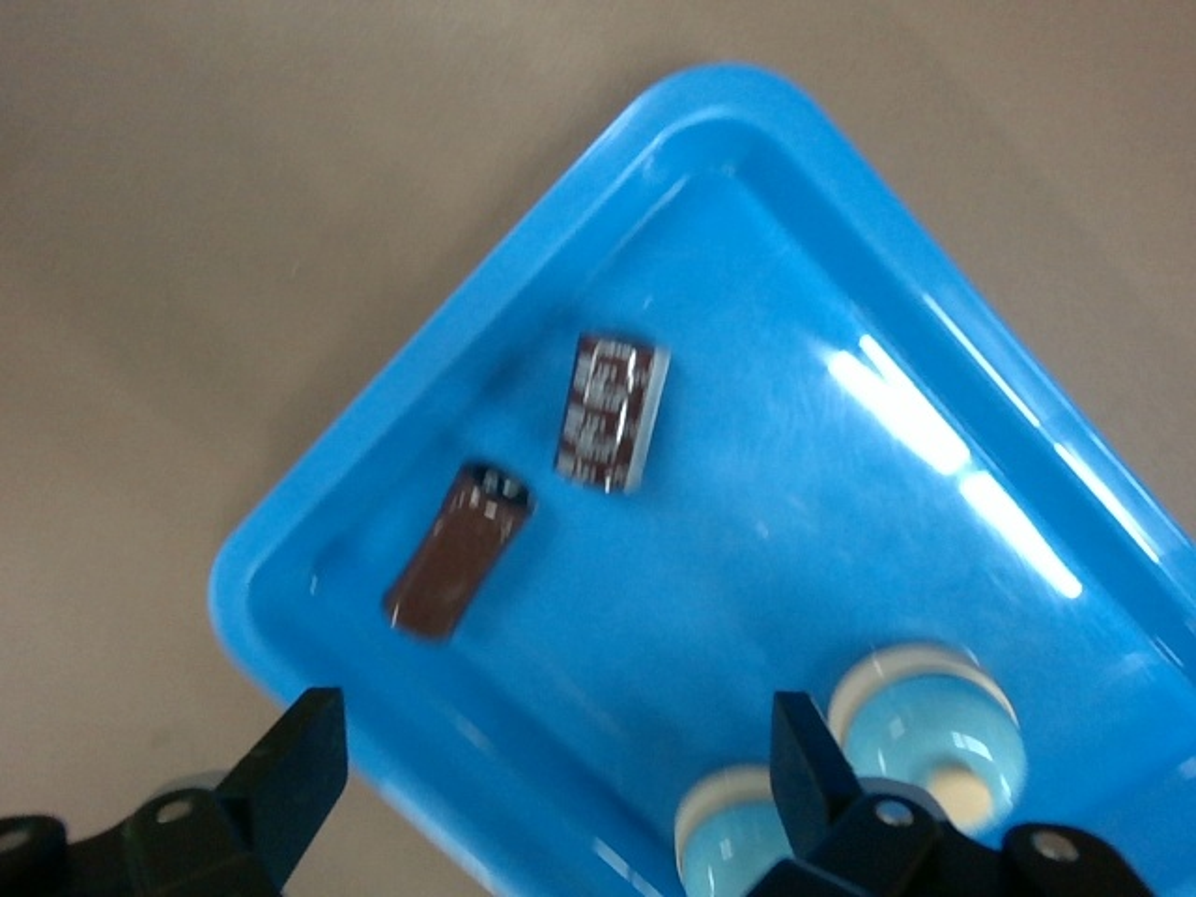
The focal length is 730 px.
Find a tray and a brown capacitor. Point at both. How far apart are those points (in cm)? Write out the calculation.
Tray: at (843, 468), depth ≈ 24.9 cm
Brown capacitor: at (456, 552), depth ≈ 23.9 cm
Offset across the image ≈ 13.4 cm
Depth offset = 24.9 - 23.9 = 1.0 cm
Total distance = √(offset across the image² + depth offset²) = √(13.4² + 1.0²) = 13.4 cm
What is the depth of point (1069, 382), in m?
0.237
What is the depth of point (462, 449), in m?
0.258
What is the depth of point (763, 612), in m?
0.265
